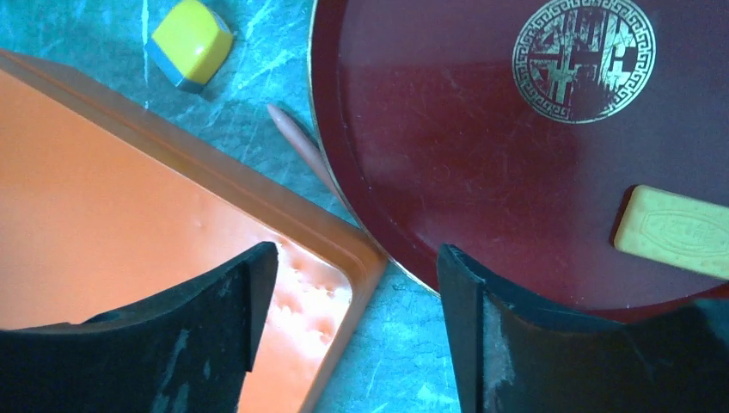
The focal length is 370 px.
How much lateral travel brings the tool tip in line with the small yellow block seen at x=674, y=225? Right 16.1 centimetres.
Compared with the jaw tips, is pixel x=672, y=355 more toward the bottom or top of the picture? Bottom.
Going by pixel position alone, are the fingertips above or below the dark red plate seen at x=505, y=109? Below.
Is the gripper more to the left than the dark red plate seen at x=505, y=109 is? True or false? True.
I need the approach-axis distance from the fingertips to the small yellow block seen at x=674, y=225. ~3.2 centimetres.
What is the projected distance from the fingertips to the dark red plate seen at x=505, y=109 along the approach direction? ~9.9 centimetres.
